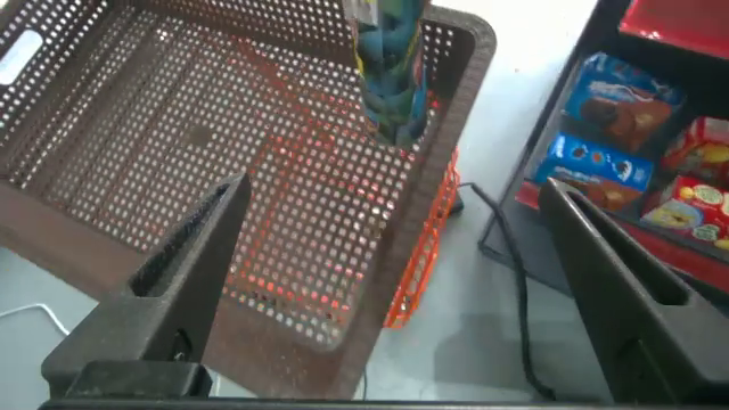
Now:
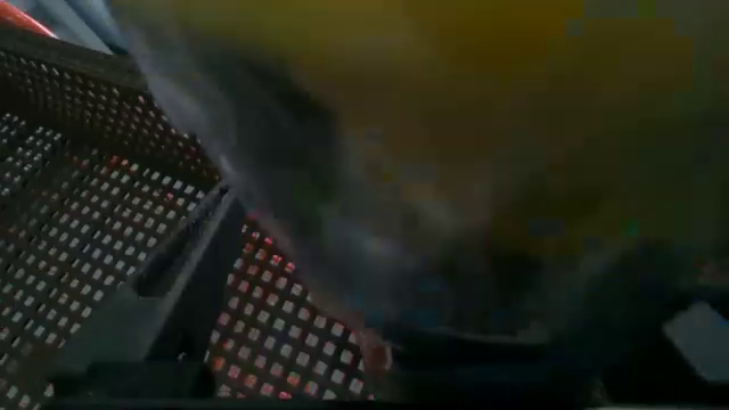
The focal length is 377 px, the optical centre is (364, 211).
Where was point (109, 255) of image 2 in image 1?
[218, 86]
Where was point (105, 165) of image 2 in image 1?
[205, 36]
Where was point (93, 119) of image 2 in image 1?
[200, 3]
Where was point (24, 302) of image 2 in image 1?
[174, 112]
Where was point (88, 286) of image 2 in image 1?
[209, 102]
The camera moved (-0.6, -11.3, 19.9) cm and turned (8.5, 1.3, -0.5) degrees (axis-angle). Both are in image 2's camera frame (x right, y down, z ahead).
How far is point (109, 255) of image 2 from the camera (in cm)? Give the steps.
Same point in image 1: (218, 86)
Lens distortion: small
With the camera's turn undone = (218, 86) rotated by (-8.5, -1.3, 0.5) degrees = (215, 144)
Shift in y = 144 - 255 = -111 px
Pixels from centre = 144 - 211 = -67 px
Depth = (focal length × move down - pixels from centre × move ahead) / shift = (377 × (-11.3) - (-67) × 19.9) / (-111) = (-4260.1 - (-1333.3)) / (-111) = -2926.8 / (-111) = 26.4 cm
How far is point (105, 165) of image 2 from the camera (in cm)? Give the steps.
Same point in image 1: (205, 36)
Lens distortion: small
With the camera's turn undone = (205, 36) rotated by (-8.5, -1.3, 0.5) degrees = (205, 97)
Shift in x = 205 - 105 = 100 px
Pixels from centre = 205 - 364 = -159 px
Depth = (focal length × move right - pixels from centre × move ahead) / shift = (377 × (-0.6) - (-159) × 19.9) / 100 = (-226.2 - (-3164.1)) / 100 = 2937.9 / 100 = 29.4 cm
